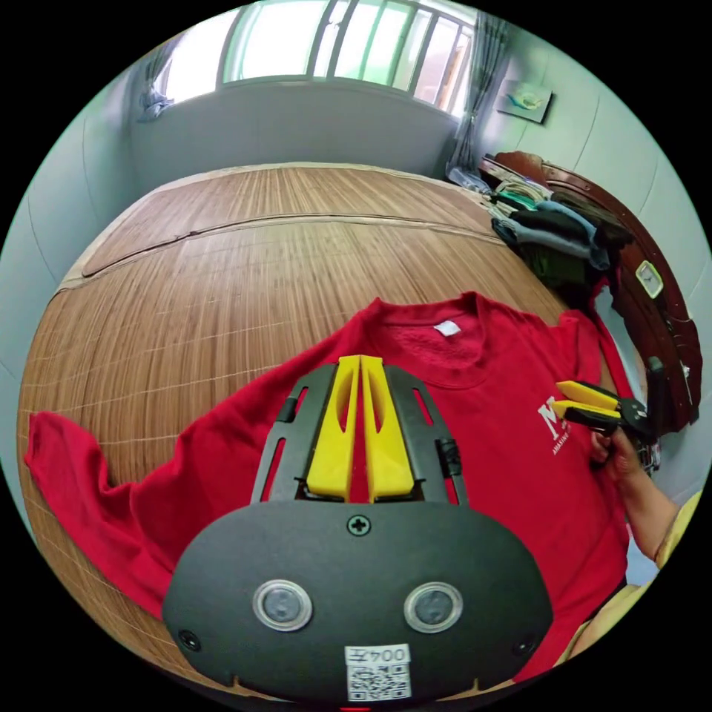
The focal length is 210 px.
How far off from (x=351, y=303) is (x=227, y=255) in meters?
0.241

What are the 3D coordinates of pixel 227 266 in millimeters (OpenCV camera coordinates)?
(-211, -156, 278)

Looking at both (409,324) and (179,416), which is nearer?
(179,416)

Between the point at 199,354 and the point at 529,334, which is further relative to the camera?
the point at 529,334

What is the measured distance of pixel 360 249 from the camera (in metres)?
0.352

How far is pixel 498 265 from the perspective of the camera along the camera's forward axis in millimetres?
465

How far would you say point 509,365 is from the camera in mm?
271

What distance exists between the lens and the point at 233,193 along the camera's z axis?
1.499 feet

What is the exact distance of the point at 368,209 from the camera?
0.465 m

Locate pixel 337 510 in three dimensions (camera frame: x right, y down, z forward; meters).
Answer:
(-0.005, 0.041, 0.049)

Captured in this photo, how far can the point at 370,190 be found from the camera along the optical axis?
0.575m

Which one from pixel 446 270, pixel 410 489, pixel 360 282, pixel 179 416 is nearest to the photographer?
pixel 410 489

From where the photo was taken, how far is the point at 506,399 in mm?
239

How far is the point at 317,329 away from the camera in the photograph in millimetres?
250

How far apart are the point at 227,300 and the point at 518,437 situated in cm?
43.0

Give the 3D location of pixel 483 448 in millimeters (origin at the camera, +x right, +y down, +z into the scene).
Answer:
(142, 96, 198)

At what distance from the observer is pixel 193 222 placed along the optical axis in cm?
34.4

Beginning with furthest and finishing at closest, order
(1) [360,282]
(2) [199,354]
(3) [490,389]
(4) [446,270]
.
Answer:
(4) [446,270], (1) [360,282], (3) [490,389], (2) [199,354]

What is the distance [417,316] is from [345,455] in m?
0.245

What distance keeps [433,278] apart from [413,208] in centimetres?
38.4

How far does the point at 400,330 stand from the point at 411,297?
0.084 meters

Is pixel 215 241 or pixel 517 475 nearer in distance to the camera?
pixel 517 475

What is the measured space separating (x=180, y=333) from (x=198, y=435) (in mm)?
148
